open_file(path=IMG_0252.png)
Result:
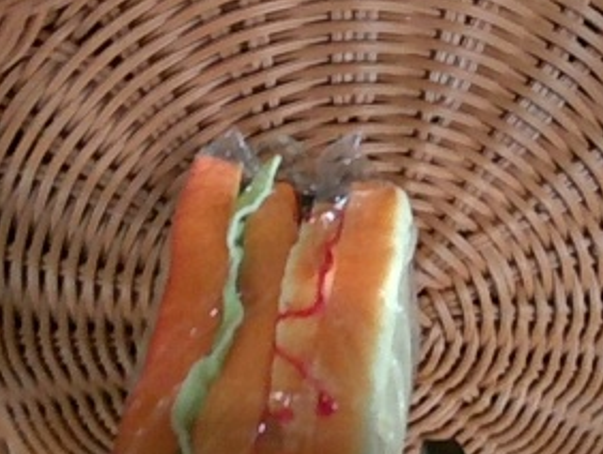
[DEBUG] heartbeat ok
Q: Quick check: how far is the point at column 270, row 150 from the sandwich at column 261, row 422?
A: 7.5 centimetres
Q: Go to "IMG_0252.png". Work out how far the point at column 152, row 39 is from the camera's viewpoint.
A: 19.2 centimetres
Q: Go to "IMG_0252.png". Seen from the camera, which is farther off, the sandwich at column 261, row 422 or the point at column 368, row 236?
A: the point at column 368, row 236
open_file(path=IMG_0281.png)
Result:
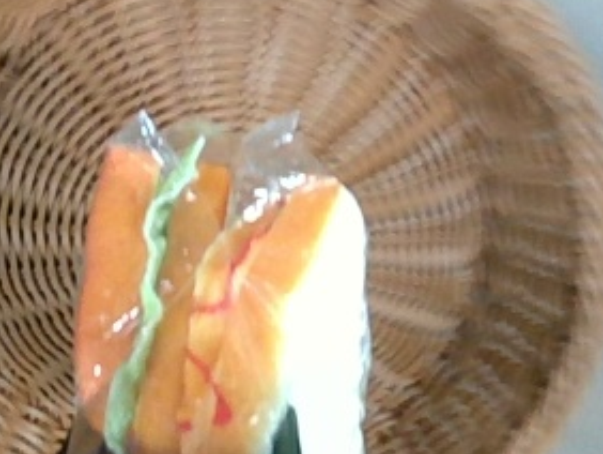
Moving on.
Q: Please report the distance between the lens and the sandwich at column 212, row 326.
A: 14.2 centimetres
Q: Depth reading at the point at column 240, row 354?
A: 14.0 centimetres
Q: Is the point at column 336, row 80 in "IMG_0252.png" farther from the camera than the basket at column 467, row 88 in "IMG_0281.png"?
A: no
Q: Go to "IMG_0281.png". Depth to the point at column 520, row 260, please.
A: 33.5 centimetres
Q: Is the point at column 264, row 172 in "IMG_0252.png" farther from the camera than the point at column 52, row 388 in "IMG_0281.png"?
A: no
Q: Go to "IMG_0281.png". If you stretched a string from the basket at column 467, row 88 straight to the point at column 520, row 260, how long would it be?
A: 7.3 centimetres
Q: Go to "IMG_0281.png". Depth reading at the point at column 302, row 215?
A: 15.8 centimetres
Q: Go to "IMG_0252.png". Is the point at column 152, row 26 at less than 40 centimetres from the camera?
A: yes
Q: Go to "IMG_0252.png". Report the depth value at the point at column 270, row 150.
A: 20.6 centimetres
